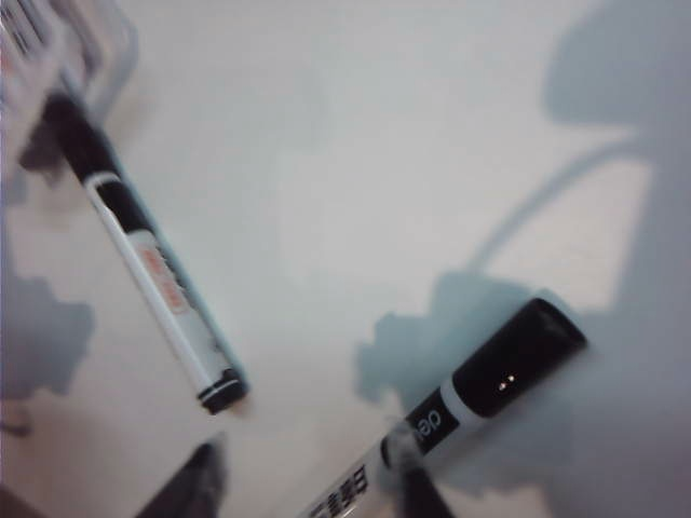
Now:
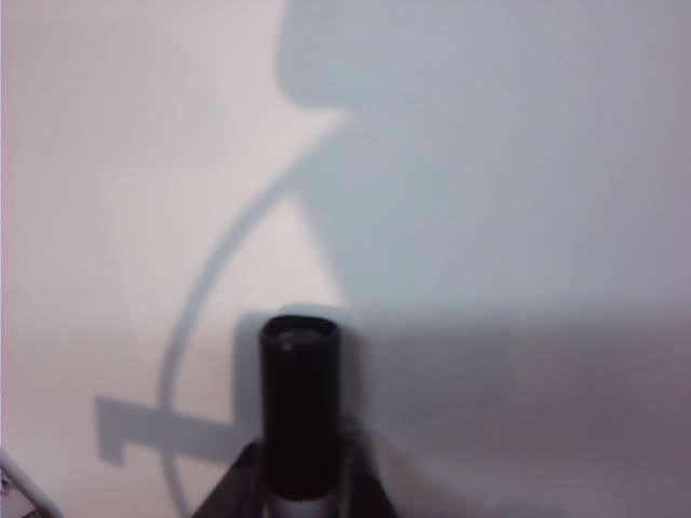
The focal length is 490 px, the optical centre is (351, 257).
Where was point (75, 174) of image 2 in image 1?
[302, 140]
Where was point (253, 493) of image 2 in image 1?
on the gripper
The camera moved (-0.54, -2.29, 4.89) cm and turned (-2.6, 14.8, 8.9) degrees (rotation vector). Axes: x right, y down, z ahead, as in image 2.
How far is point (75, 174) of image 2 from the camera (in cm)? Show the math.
In image 1: (302, 140)
Lens distortion: small
With the camera's turn undone = (302, 140) rotated by (2.6, -14.8, -8.9) degrees = (145, 127)
Disparity in x = 145 - 75 = 70 px
Pixels from centre = 145 - 351 = -206 px
Depth = (focal length * move right - pixels from centre * move ahead) / disparity = (490 * (-0.54) - (-206) * 4.89) / 70 = (-264.6 - (-1007.34)) / 70 = 742.74 / 70 = 10.6 cm
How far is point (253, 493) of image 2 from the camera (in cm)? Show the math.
In image 1: it moves with the camera, so can't triangulate
Estimated depth ~ 8.2 cm
